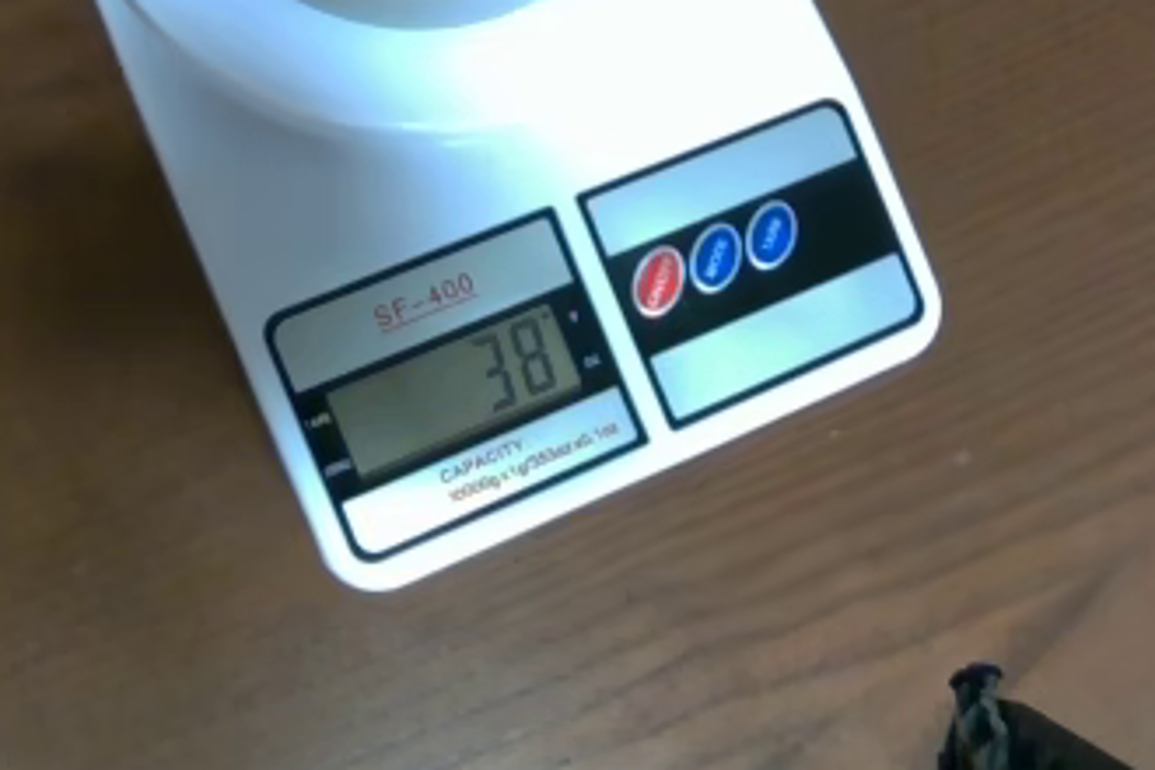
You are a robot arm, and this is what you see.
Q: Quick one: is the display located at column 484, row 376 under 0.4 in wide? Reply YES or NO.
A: NO
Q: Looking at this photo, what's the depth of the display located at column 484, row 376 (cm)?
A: about 24.2 cm
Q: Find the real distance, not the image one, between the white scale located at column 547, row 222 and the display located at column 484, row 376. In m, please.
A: about 0.036 m
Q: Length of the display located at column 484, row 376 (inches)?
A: about 2.0 in
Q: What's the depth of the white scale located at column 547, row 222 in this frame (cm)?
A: about 24.7 cm
